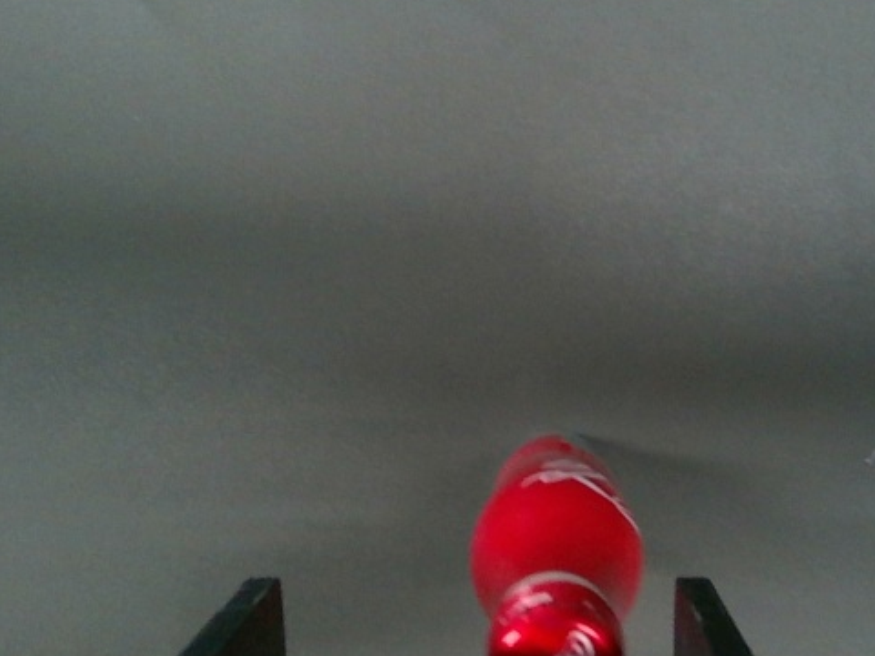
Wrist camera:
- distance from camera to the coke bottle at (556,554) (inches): 6
